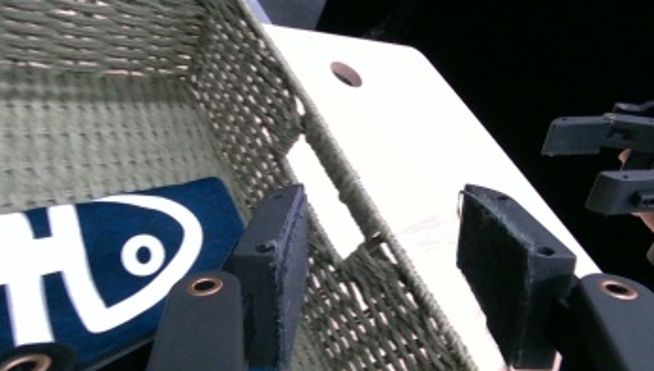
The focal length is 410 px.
Can you tell how far the basket wall at pixel 364,285 is from the camera in millimetres?
The estimated depth of the basket wall at pixel 364,285 from the camera is 227mm.
Estimate how far from the lens the spot at 343,21 is. Use millimetres.
The spot at 343,21 lies at roughly 1786mm from the camera.
From where this photo was taken, how far away is the spot at 251,253 in millimetres?
The camera's distance to the spot at 251,253 comes out to 74mm.
Please tell me the depth of the spot at 534,19 as seen from the camera. Use millimetres.
From where the picture was taken, the spot at 534,19 is about 1407mm away.
Estimate depth: the spot at 189,187. Use millimetres.
Measured from the camera, the spot at 189,187 is 245mm away.
Using depth, how far is the basket wall at pixel 364,285 from the spot at 95,10 in millimetres?
distance from the basket wall at pixel 364,285 to the spot at 95,10 is roughly 261mm
So how far away from us is the spot at 592,46 in this picture in millimetres?
Along the camera's viewing axis, the spot at 592,46 is 1268mm out.
